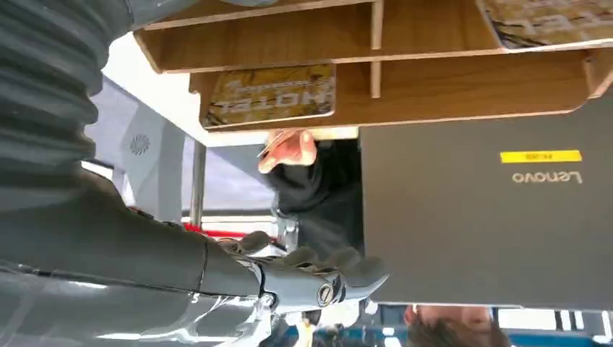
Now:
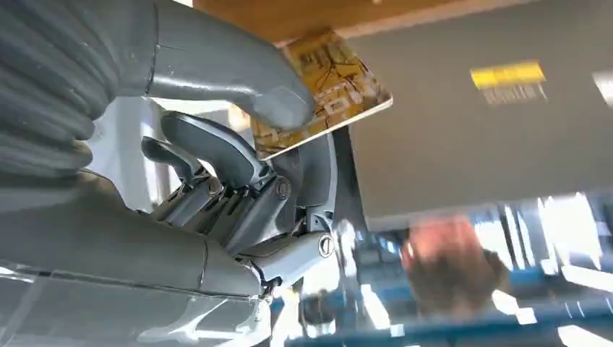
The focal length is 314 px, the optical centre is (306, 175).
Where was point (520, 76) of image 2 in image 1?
[554, 155]
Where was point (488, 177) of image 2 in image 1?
[505, 263]
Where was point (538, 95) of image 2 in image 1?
[574, 178]
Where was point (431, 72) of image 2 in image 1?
[456, 140]
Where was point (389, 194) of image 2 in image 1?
[395, 265]
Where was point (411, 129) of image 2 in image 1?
[427, 198]
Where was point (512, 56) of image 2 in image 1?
[548, 133]
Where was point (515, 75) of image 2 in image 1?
[548, 153]
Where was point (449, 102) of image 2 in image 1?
[471, 174]
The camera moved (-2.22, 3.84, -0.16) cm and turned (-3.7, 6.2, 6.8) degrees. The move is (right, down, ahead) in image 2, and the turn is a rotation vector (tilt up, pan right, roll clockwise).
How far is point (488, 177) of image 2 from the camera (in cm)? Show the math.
Match in image 1: (505, 263)
Lens distortion: small
Corrected for the turn = (505, 263) rotated by (3.7, -6.2, -6.8) degrees = (465, 217)
Disparity in y = 217 − 177 = 40 px
Pixels from centre = 217 − 175 = 42 px
Depth = (focal length × move down − pixels from centre × move ahead) / disparity = (314 × 3.84 − 42 × (-0.16)) / 40 = (1205.76 − (-6.72)) / 40 = 1212.48 / 40 = 30.3 cm
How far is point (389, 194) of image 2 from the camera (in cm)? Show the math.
Match in image 1: (395, 265)
Lens distortion: small
Corrected for the turn = (395, 265) rotated by (3.7, -6.2, -6.8) degrees = (367, 233)
Disparity in y = 233 − 194 = 39 px
Pixels from centre = 233 − 175 = 58 px
Depth = (focal length × move down − pixels from centre × move ahead) / disparity = (314 × 3.84 − 58 × (-0.16)) / 39 = (1205.76 − (-9.28)) / 39 = 1215.04 / 39 = 31.2 cm
